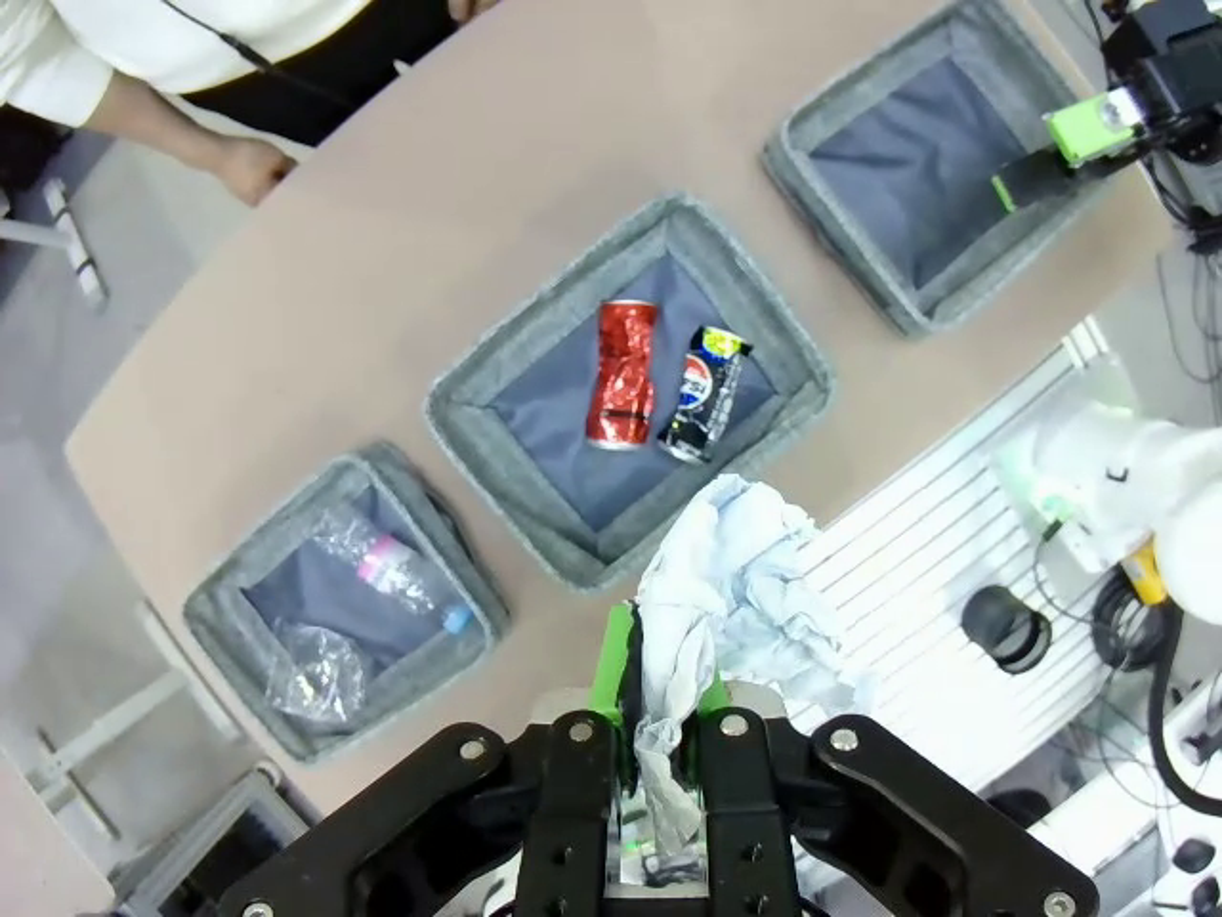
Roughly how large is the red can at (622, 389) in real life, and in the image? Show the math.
Physical size ≈ 12.5 cm
Opposite edges: (615, 450), (633, 300)
Size in pixels = √((633 - 615)² + (450 - 300)²) = 151 px
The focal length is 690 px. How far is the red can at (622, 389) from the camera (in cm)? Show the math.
Distance = focal length · physical size / size in pixels = 690 · 12.5 / 151 = 57.1 cm
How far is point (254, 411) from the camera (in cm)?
64.1
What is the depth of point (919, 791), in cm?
8.9
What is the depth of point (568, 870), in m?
0.079
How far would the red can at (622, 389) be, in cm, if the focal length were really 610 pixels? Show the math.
Distance = focal length · physical size / size in pixels = 610 · 12.5 / 151 = 50.5 cm
